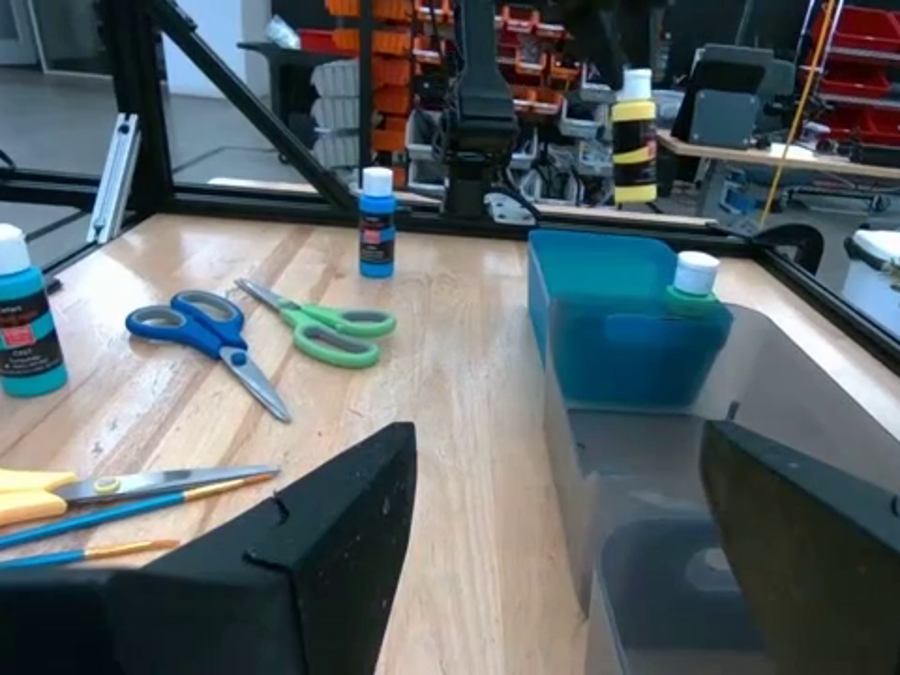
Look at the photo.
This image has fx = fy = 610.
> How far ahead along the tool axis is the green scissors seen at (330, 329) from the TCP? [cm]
34.2 cm
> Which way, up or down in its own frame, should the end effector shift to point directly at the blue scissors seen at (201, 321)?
down
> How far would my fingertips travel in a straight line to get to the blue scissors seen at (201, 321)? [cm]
41.6 cm
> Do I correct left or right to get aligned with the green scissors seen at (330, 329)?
left
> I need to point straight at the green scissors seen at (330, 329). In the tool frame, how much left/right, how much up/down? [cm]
13.8 cm left, 9.9 cm down
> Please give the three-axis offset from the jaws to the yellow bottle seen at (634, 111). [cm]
9.4 cm right, 5.6 cm up, 40.2 cm forward
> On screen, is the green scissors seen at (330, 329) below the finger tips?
no
